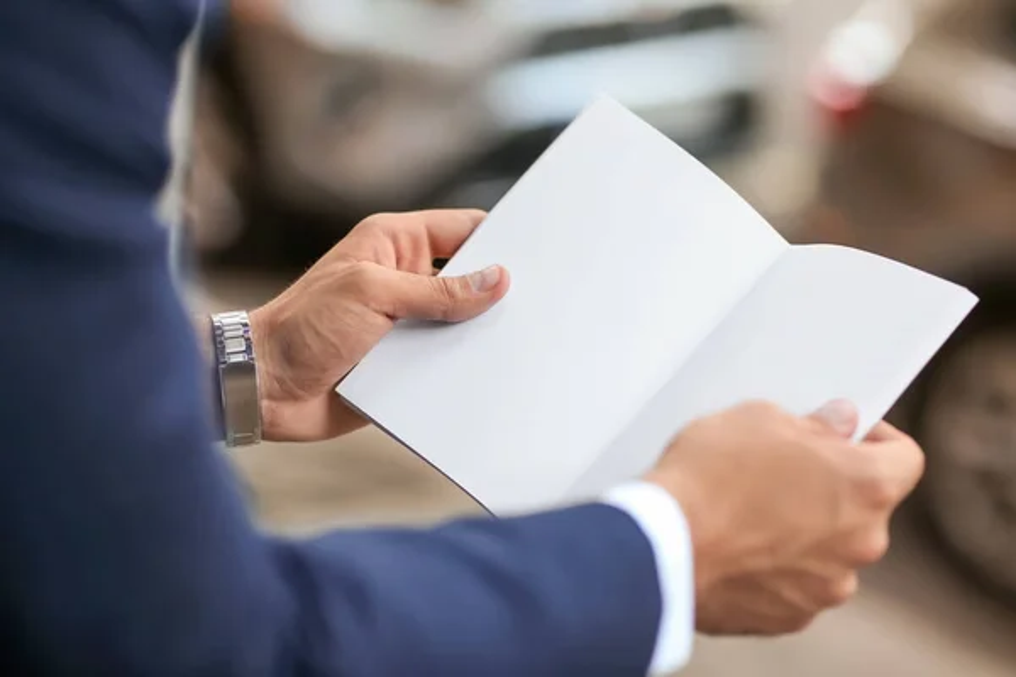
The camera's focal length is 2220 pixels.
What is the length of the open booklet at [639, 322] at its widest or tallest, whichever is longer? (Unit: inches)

10.5 in.

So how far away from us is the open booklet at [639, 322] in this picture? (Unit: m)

0.949 m.

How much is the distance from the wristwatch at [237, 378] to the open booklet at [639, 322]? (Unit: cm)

19.8 cm.

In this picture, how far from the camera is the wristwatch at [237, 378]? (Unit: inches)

40.4 in.

